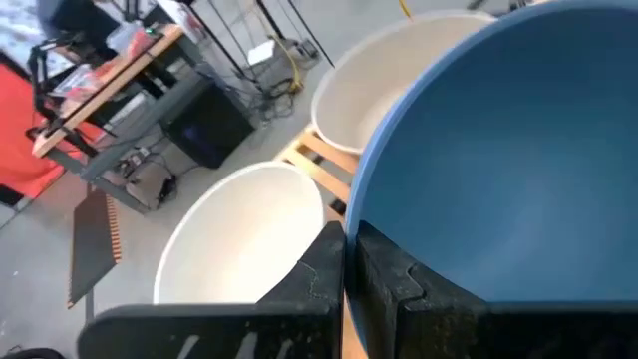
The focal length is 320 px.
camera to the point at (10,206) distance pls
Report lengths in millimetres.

Approx. 4096 mm.

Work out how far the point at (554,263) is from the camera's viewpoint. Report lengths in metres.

Approx. 0.141 m.

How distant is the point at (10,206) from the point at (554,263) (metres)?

Approx. 5.697 m.

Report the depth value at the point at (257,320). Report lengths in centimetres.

Approx. 3.4 cm.

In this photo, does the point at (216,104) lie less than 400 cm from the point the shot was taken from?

Yes.

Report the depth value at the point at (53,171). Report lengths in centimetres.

Approx. 405.6 cm.

